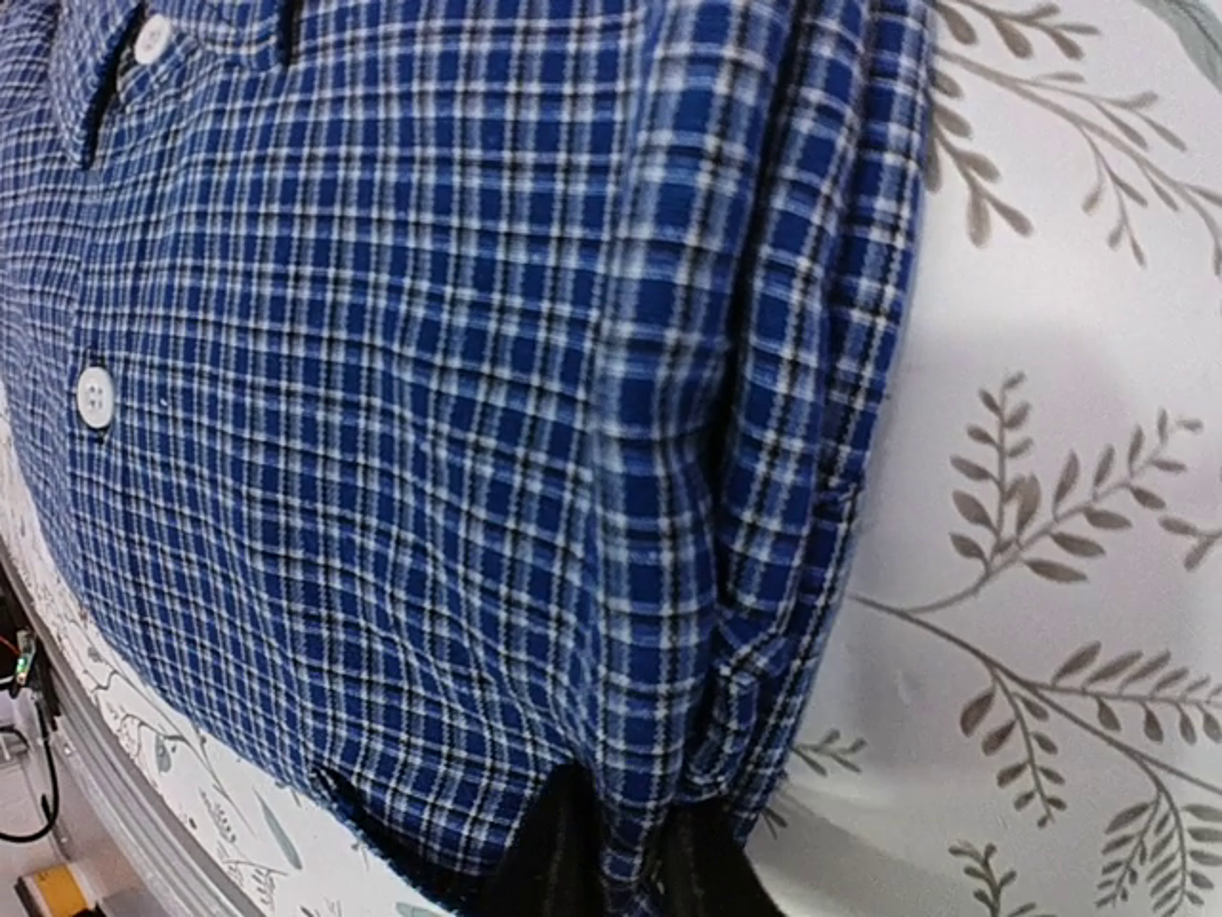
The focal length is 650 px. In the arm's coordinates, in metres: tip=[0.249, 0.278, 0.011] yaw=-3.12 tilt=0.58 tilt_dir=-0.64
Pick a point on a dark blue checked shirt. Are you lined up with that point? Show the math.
Dark blue checked shirt: pixel (485, 314)
Going straight down, the gripper lands at: (639, 770)
Offset right in the picture: about -0.013 m
Offset up in the picture: about 0.071 m
Picture right, in the arm's axes = (cos(yaw), sin(yaw)) = (cos(-3.12), sin(-3.12)) = (-1.000, -0.022)
Picture up, in the arm's axes = (-sin(yaw), cos(yaw)) = (0.022, -1.000)
Move = offset right * picture right + offset up * picture up = -0.013 * (-1.000, -0.022) + 0.071 * (0.022, -1.000) = (0.015, -0.071) m
New position = tip + move = (0.249, 0.278) + (0.015, -0.071) = (0.264, 0.207) m
Distance to move = sqrt(0.015^2 + (-0.071)^2) = 0.073 m
Lined up (within 0.02 m)? 0.073 >= 0.02, so no
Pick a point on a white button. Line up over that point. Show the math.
White button: pixel (96, 386)
Going straight down, the gripper lands at: (639, 770)
Offset right in the picture: about -0.106 m
Offset up in the picture: about 0.068 m
Picture right, in the arm's axes = (cos(yaw), sin(yaw)) = (cos(-3.12), sin(-3.12)) = (-1.000, -0.022)
Picture up, in the arm's axes = (-sin(yaw), cos(yaw)) = (0.022, -1.000)
Move = offset right * picture right + offset up * picture up = -0.106 * (-1.000, -0.022) + 0.068 * (0.022, -1.000) = (0.107, -0.066) m
New position = tip + move = (0.249, 0.278) + (0.107, -0.066) = (0.356, 0.212) m
Distance to move = sqrt(0.107^2 + (-0.066)^2) = 0.126 m
Lined up before moving (within 0.02 m)? 0.126 >= 0.02, so no
